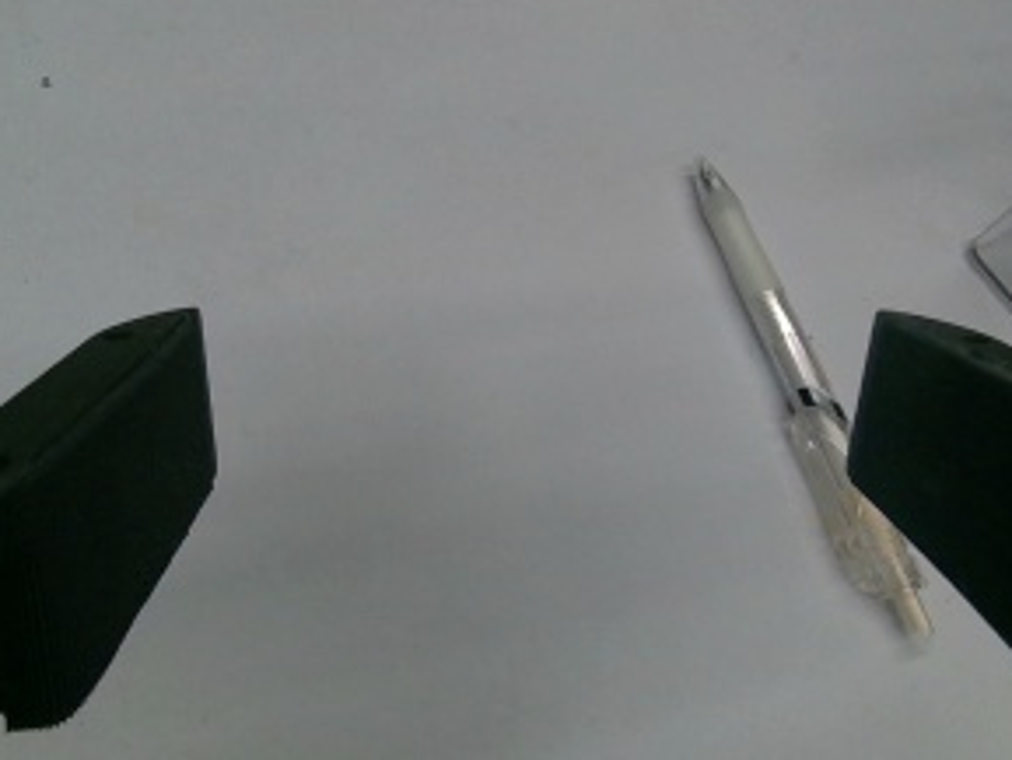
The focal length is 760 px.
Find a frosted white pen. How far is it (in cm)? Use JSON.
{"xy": [873, 555], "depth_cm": 18.8}
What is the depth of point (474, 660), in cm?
16.8
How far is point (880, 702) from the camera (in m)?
0.177
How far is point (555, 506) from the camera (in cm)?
18.9
